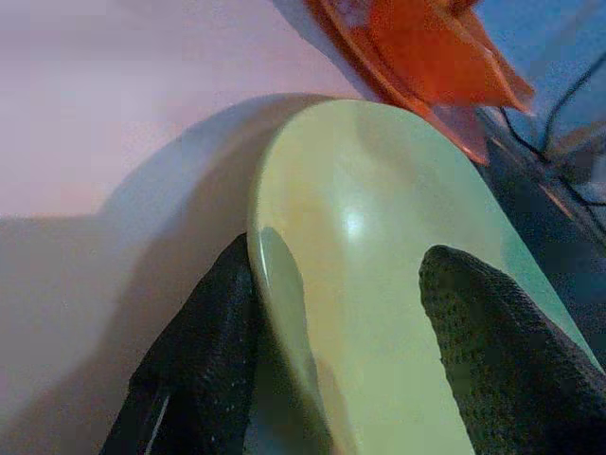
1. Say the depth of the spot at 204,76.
13.6 cm
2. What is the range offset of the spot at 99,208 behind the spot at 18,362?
2.1 cm
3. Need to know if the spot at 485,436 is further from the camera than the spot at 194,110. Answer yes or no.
no
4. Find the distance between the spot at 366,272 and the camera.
14.0 cm
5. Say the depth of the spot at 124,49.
11.8 cm
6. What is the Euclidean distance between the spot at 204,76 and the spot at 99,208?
6.8 cm
